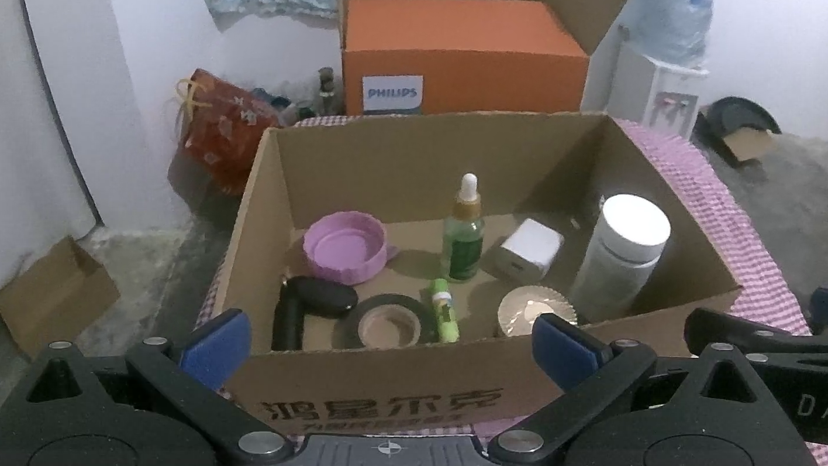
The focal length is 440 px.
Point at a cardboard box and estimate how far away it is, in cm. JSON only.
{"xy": [60, 308], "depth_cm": 77.7}
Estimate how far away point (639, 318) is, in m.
0.200
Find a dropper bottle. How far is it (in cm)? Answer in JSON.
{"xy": [463, 229], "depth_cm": 33.2}
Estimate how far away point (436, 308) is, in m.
0.328
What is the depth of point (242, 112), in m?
1.046
